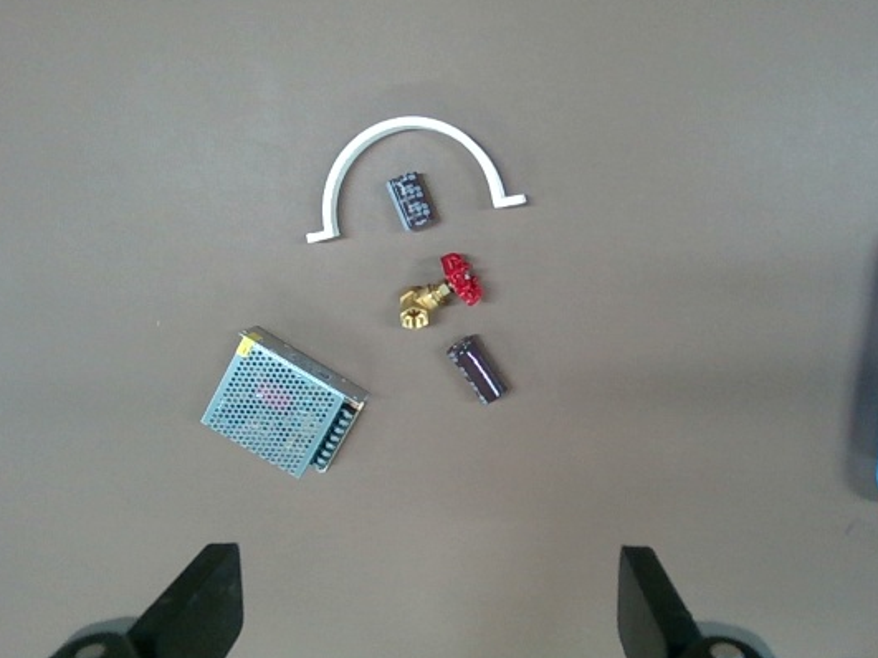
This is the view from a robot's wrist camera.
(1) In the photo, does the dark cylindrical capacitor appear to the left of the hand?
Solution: No
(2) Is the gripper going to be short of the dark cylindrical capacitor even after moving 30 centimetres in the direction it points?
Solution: Yes
